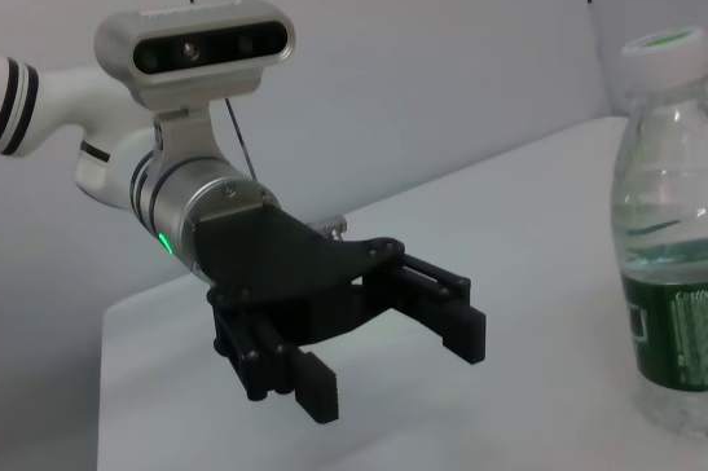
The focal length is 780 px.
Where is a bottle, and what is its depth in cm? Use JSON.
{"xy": [671, 232], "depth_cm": 32.5}
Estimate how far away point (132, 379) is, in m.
0.631
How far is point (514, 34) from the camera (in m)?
0.826
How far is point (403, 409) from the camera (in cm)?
46.5
